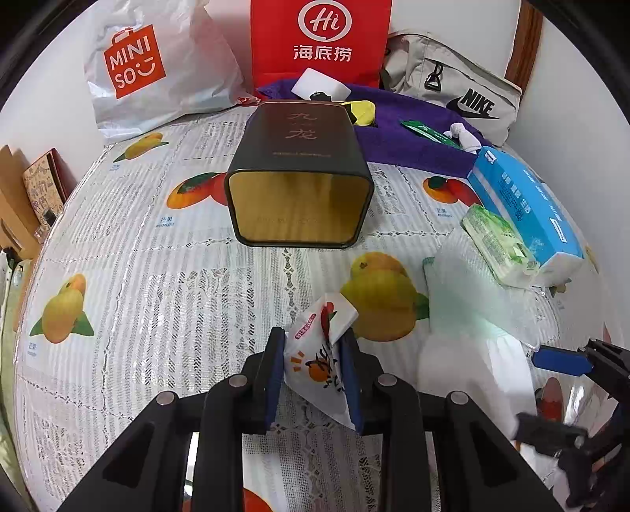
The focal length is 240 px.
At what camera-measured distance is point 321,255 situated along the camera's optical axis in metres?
0.163

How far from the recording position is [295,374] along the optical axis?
111mm

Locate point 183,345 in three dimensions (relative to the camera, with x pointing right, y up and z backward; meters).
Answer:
(-0.073, -0.041, -0.121)

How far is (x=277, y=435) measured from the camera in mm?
101

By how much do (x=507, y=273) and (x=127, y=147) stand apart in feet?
1.529

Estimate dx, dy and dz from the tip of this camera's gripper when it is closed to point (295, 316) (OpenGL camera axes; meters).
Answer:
(-0.009, 0.010, -0.007)

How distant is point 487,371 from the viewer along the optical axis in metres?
0.121

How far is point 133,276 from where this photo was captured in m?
0.141

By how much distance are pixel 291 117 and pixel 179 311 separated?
0.151 meters

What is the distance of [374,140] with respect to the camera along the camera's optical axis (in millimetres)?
211

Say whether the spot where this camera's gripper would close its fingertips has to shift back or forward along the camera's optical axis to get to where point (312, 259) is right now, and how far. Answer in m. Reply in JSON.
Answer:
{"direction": "forward", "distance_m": 0.030}

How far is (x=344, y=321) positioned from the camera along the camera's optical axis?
0.116 metres

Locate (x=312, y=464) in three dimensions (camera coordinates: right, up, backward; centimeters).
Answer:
(0.0, -9.5, -9.3)

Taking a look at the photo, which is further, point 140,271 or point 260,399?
point 140,271

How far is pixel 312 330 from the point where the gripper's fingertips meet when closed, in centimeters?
1.6

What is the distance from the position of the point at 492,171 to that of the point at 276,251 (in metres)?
0.246

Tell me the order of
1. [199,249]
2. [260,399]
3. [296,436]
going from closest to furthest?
[260,399] < [296,436] < [199,249]

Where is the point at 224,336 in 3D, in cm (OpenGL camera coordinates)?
(-4.9, -3.5, -12.7)

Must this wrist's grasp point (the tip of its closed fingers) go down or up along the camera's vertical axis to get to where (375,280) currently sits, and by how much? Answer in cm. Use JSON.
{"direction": "up", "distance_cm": 3.0}

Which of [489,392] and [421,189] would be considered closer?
[489,392]

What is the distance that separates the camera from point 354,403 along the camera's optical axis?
3.00 inches

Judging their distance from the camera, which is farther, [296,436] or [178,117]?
[178,117]

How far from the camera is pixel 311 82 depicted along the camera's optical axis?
0.890 ft

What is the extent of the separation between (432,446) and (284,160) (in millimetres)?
176

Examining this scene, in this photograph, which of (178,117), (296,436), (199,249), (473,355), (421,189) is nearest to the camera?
(296,436)

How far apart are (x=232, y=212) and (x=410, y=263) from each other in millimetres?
125

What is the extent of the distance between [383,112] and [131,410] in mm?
471
